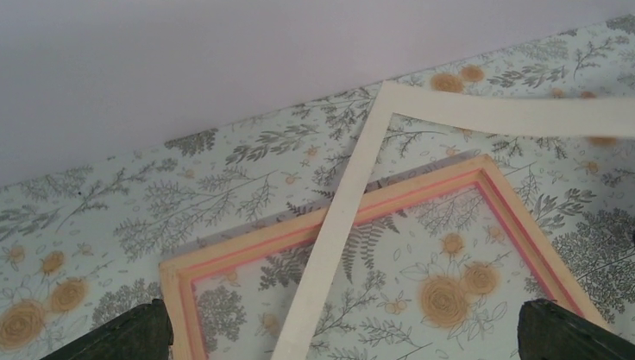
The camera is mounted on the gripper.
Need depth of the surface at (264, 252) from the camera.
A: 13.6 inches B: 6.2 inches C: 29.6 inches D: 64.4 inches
A

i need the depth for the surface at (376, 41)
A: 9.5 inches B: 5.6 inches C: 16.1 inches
C

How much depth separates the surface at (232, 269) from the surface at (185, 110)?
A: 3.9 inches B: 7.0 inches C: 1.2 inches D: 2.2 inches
D

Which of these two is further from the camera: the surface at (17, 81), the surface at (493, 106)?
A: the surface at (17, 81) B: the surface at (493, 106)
B

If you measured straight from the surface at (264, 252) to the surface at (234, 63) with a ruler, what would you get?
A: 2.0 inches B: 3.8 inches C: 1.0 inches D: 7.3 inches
D

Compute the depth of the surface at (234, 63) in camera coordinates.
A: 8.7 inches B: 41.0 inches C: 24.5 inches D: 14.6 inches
D

